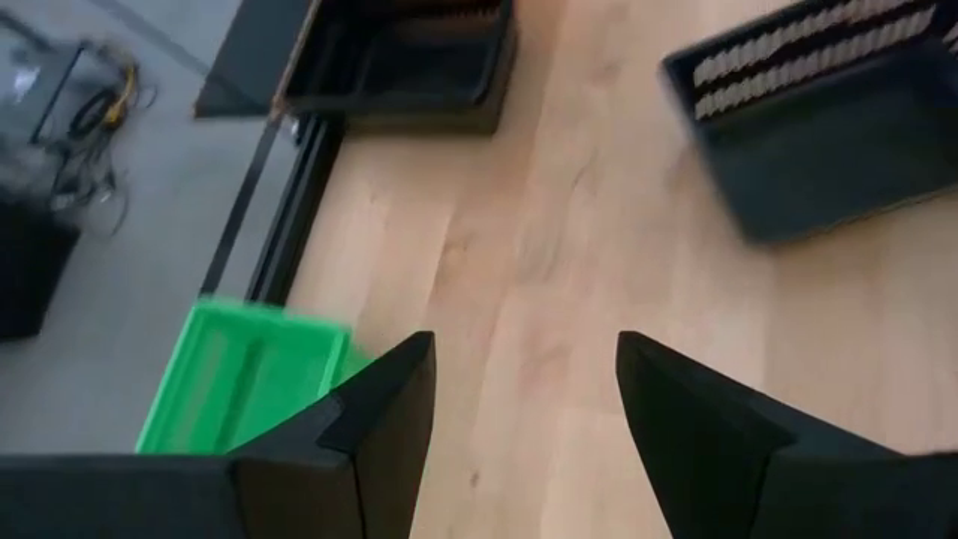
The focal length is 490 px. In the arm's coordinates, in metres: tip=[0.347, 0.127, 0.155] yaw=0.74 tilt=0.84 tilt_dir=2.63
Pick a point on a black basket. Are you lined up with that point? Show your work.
Black basket: at (816, 92)
Going straight down, the gripper lands at: (608, 436)
Gap right in the picture ≈ 0.136 m
Gap up in the picture ≈ 0.177 m
Picture right, in the arm's axes = (cos(yaw), sin(yaw)) = (cos(0.74), sin(0.74)) = (0.738, 0.674)
Picture up, in the arm's axes = (-sin(yaw), cos(yaw)) = (-0.674, 0.738)
Move = gap right · picture right + gap up · picture up = 0.136 · (0.738, 0.674) + 0.177 · (-0.674, 0.738) = (-0.019, 0.222) m
Goal = tip + move = (0.347, 0.127) + (-0.019, 0.222) = (0.328, 0.349) m
Length of the move = √((-0.019)² + 0.222²) = 0.223 m
Lined up (within 0.02 m)? 0.223 ≥ 0.02, so no
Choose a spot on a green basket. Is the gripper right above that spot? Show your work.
Green basket: at (261, 360)
Going straight down, the gripper lands at: (608, 436)
Gap right in the picture ≈ -0.221 m
Gap up in the picture ≈ 0.056 m
Picture right, in the arm's axes = (cos(yaw), sin(yaw)) = (cos(0.74), sin(0.74)) = (0.738, 0.674)
Picture up, in the arm's axes = (-sin(yaw), cos(yaw)) = (-0.674, 0.738)
Move = gap right · picture right + gap up · picture up = -0.221 · (0.738, 0.674) + 0.056 · (-0.674, 0.738) = (-0.201, -0.108) m
Goal = tip + move = (0.347, 0.127) + (-0.201, -0.108) = (0.146, 0.019) m
Length of the move = √((-0.201)² + (-0.108)²) = 0.228 m
Lined up (within 0.02 m)? 0.228 ≥ 0.02, so no
